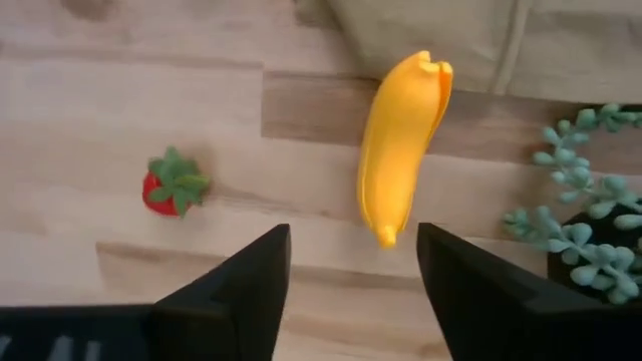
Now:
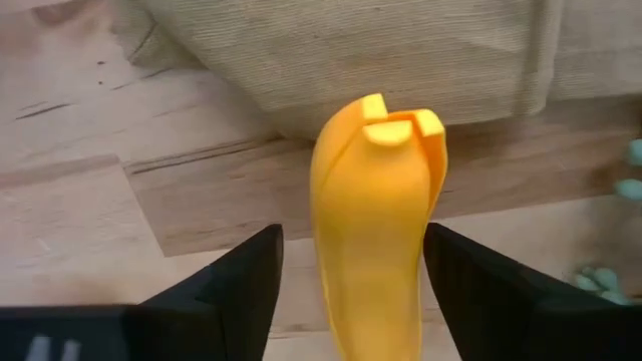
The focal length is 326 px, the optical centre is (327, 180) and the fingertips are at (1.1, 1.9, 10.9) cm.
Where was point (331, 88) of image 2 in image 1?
[400, 53]
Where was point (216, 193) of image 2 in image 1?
[311, 102]
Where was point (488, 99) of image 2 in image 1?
[475, 79]
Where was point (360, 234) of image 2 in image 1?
[399, 123]
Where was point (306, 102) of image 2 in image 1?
[384, 57]
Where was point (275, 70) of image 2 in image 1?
[375, 35]
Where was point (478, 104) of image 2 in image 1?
[470, 81]
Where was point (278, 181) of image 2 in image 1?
[349, 104]
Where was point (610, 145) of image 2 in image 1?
[535, 132]
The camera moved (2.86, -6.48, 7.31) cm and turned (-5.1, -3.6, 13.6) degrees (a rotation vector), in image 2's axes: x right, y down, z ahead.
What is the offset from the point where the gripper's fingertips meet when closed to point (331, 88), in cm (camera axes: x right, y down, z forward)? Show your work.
Match in image 1: (400, 53)
Lens distortion: small
With the camera's turn undone = (400, 53) rotated by (5.1, 3.6, -13.6) degrees = (388, -1)
Shift in y = -1 - 88 = -89 px
Pixels from centre = -1 - 180 = -181 px
Depth = (focal length * move down - pixels from centre * move ahead) / shift = (326 * (-6.48) - (-181) * 7.31) / (-89) = (-2112.48 - (-1323.11)) / (-89) = -789.37 / (-89) = 8.9 cm
Right of the camera = (x - centre x) * depth / focal length = (331 - 327) * 8.9 / 326 = 0.1 cm
Down from the camera = (y - centre y) * depth / focal length = (88 - 180) * 8.9 / 326 = -2.5 cm
From the fingertips = (right, down, depth) - fingertips = (0.1, -2.5, 8.9) - (1.1, 1.9, 10.9) = (-1.0, -4.4, -2.0) cm
Between the fingers? no
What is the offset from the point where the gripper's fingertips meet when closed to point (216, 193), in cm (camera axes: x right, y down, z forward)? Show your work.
Match in image 1: (311, 102)
Lens distortion: small
With the camera's turn undone = (311, 102) rotated by (5.1, 3.6, -13.6) degrees = (309, 75)
Shift in y = 75 - 193 = -118 px
Pixels from centre = 75 - 180 = -105 px
Depth = (focal length * move down - pixels from centre * move ahead) / shift = (326 * (-6.48) - (-105) * 7.31) / (-118) = (-2112.48 - (-767.55)) / (-118) = -1344.93 / (-118) = 11.4 cm
Right of the camera = (x - centre x) * depth / focal length = (216 - 327) * 11.4 / 326 = -3.9 cm
Down from the camera = (y - centre y) * depth / focal length = (193 - 180) * 11.4 / 326 = 0.5 cm
From the fingertips = (right, down, depth) - fingertips = (-3.9, 0.5, 11.4) - (1.1, 1.9, 10.9) = (-5.0, -1.4, 0.5) cm
Between the fingers? maybe
